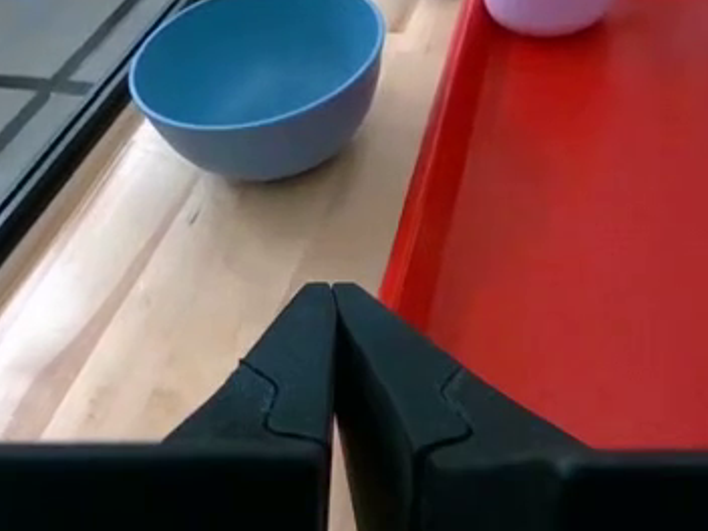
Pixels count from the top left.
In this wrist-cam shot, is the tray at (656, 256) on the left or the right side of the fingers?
right
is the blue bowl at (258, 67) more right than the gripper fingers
no
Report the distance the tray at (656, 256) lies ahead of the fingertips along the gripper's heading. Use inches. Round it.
7 inches
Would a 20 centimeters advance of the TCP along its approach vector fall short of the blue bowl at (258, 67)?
yes
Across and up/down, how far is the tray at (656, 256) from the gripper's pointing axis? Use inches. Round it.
right: 7 inches / down: 3 inches
